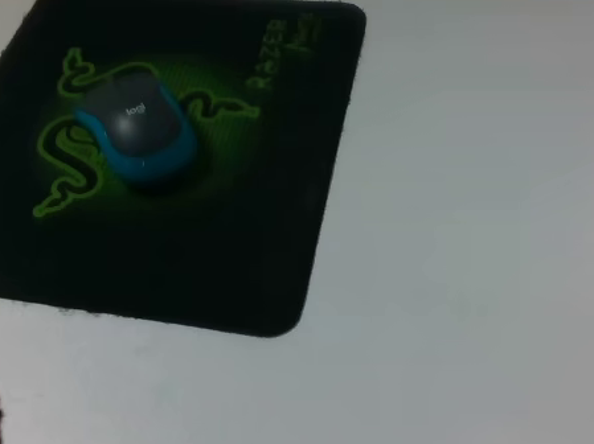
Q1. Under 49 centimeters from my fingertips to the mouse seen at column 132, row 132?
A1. Yes.

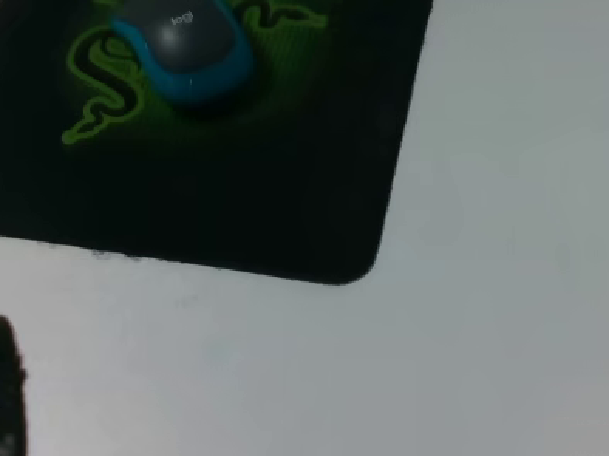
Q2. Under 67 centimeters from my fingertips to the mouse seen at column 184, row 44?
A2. Yes.

